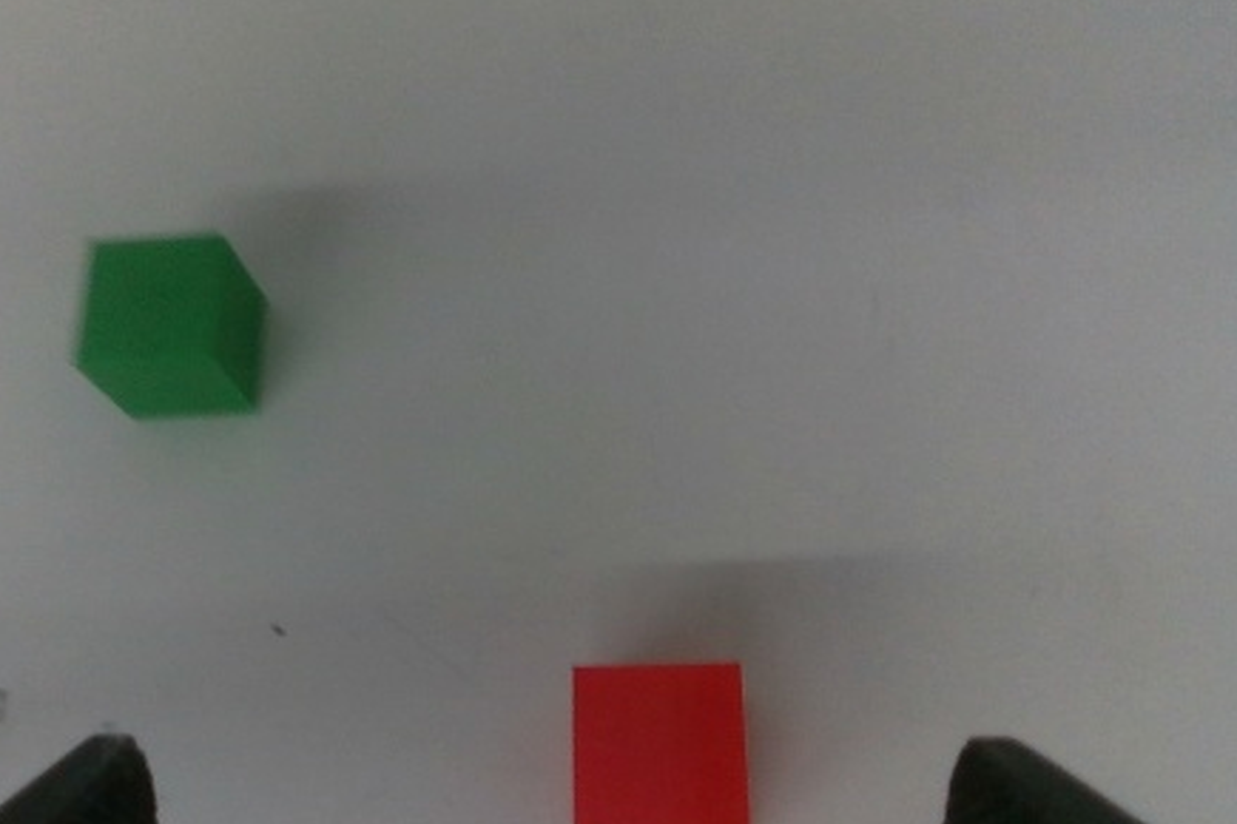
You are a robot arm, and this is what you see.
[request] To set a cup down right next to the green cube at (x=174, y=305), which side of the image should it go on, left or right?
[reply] Left
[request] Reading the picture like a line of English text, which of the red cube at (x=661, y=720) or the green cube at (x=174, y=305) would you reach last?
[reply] The red cube
